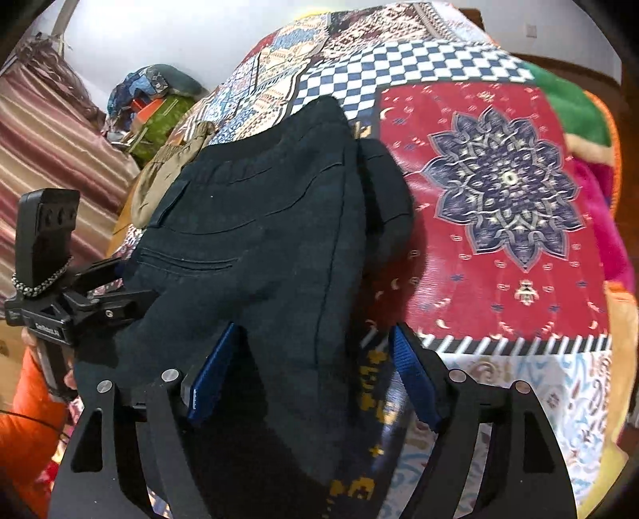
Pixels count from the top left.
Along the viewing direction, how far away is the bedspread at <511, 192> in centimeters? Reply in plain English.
10.9 cm.
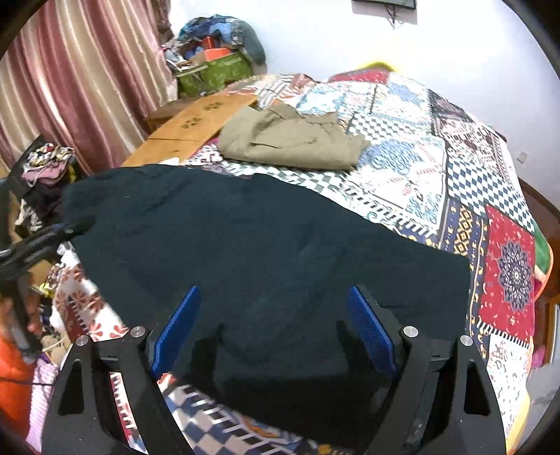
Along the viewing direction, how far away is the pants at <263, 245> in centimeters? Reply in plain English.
17.9 cm.
